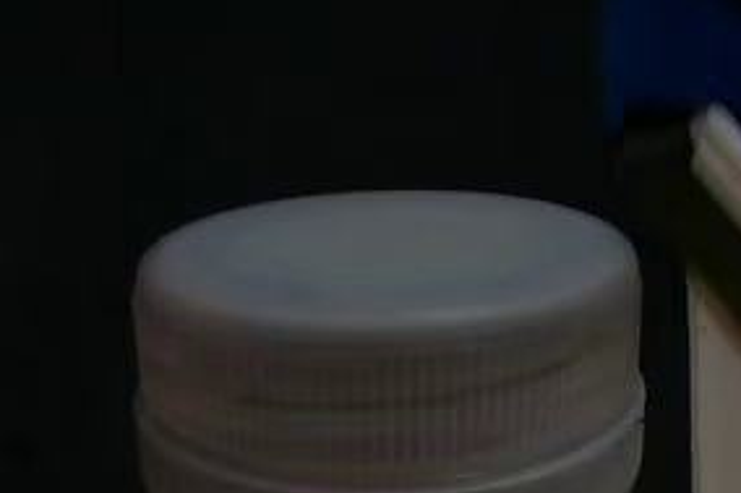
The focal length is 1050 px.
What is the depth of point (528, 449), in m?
0.062
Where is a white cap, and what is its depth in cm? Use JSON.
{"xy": [390, 379], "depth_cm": 5.9}
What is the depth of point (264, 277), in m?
0.065
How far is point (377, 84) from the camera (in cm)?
43.0
